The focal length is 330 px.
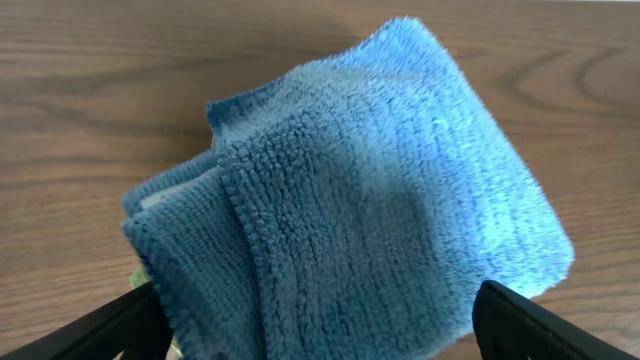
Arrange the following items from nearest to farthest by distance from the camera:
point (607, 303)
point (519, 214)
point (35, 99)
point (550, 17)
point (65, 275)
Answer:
point (519, 214) → point (65, 275) → point (35, 99) → point (607, 303) → point (550, 17)

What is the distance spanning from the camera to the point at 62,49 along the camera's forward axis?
0.24 metres

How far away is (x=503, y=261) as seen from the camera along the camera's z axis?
127mm

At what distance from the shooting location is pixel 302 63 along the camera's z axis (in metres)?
0.28

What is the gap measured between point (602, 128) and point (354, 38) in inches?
10.93

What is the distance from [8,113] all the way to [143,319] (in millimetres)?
238

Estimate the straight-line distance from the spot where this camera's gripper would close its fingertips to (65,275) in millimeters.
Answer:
200

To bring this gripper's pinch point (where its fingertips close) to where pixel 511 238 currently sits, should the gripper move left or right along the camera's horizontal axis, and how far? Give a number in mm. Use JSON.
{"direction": "right", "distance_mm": 76}

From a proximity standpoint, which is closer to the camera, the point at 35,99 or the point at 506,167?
the point at 506,167

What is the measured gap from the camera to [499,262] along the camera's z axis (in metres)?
0.13

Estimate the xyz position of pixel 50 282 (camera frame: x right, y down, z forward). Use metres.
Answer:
(-0.173, 0.065, 0.204)

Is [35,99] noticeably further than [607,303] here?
No

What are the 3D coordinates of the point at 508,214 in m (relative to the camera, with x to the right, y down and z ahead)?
(0.074, 0.014, 0.129)

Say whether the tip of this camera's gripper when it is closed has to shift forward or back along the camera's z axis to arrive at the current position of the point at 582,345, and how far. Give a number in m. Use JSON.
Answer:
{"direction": "back", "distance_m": 0.036}

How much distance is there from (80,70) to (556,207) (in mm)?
417

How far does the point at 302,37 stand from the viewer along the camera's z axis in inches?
11.24

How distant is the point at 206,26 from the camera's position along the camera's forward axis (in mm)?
268

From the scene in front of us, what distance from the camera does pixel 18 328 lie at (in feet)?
0.64

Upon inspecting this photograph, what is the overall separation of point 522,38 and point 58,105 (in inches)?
16.90

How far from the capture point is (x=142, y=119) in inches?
9.42

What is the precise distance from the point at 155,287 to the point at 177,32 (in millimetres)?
241

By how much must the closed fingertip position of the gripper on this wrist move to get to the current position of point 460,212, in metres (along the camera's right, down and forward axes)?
(0.054, -0.021, 0.030)

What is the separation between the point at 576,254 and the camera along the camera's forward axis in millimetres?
292

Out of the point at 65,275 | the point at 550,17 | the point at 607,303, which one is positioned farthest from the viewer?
the point at 550,17

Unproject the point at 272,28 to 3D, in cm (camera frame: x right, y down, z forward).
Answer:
(-4.3, -13.2, 28.1)

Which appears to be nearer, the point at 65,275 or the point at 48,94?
the point at 65,275

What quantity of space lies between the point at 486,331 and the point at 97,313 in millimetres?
97
